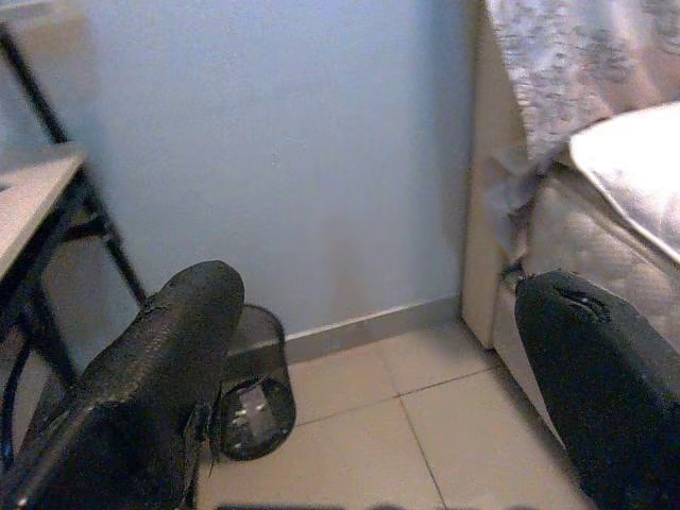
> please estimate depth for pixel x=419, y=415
About 933 mm
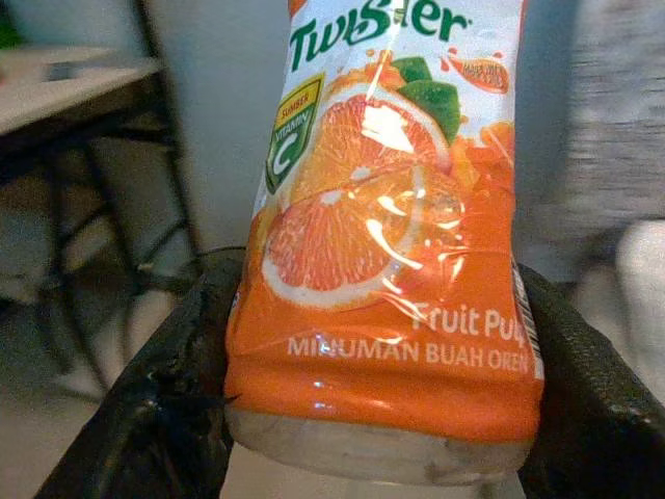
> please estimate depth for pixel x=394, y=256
About 63 mm
